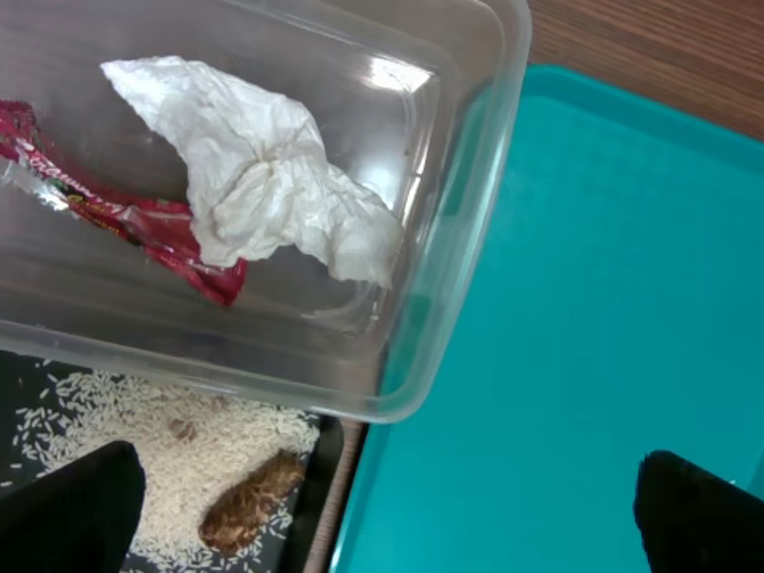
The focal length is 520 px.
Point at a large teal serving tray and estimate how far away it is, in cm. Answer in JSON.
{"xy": [685, 247], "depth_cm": 34.0}
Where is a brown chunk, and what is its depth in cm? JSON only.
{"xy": [247, 503], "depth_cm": 30.3}
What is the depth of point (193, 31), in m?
0.276
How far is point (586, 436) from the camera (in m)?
0.351
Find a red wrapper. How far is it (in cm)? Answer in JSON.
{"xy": [152, 222], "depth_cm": 25.5}
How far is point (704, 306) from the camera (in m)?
0.349
